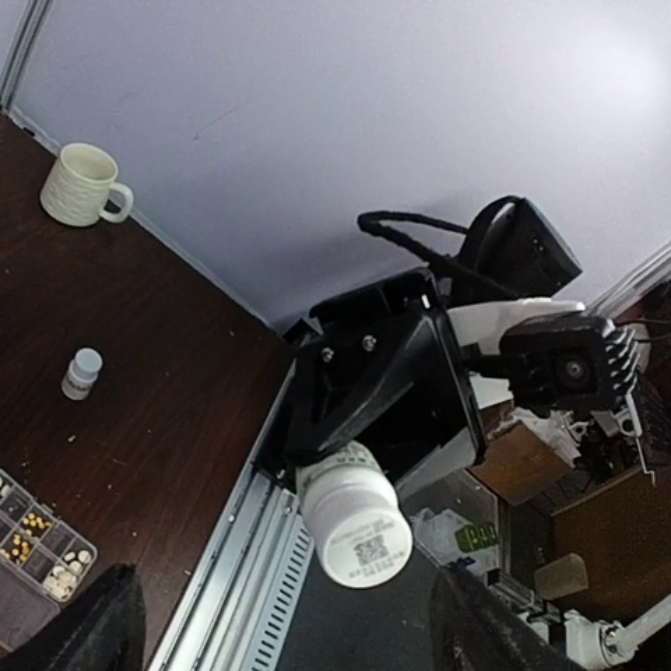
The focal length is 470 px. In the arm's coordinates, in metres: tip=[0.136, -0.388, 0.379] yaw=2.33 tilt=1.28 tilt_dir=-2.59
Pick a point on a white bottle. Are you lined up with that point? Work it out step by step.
White bottle: pixel (359, 530)
Spot straight below the gripper: (42, 659)
Error right in the image ~ 0.021 m
Error up in the image ~ 0.020 m
Image right, in the arm's axes = (cos(yaw), sin(yaw)) = (cos(2.33), sin(2.33)) = (-0.688, 0.725)
Image up, in the arm's axes = (-sin(yaw), cos(yaw)) = (-0.725, -0.688)
Move = error right * image right + error up * image up = 0.021 * (-0.688, 0.725) + 0.020 * (-0.725, -0.688) = (-0.029, 0.001) m
New position = tip + move = (0.136, -0.388) + (-0.029, 0.001) = (0.107, -0.387) m
Length of the move = sqrt((-0.029)**2 + 0.001**2) = 0.029 m
Lined up (within 0.02 m)? 0.029 >= 0.02, so no
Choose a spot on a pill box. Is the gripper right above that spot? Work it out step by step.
Pill box: pixel (2, 562)
Spot straight below the gripper: (42, 659)
Error right in the image ~ -0.054 m
Error up in the image ~ 0.074 m
Image right, in the arm's axes = (cos(yaw), sin(yaw)) = (cos(2.33), sin(2.33)) = (-0.688, 0.725)
Image up, in the arm's axes = (-sin(yaw), cos(yaw)) = (-0.725, -0.688)
Move = error right * image right + error up * image up = -0.054 * (-0.688, 0.725) + 0.074 * (-0.725, -0.688) = (-0.016, -0.090) m
New position = tip + move = (0.136, -0.388) + (-0.016, -0.090) = (0.120, -0.478) m
Length of the move = sqrt((-0.016)**2 + (-0.090)**2) = 0.091 m
Lined up (within 0.02 m)? 0.091 >= 0.02, so no
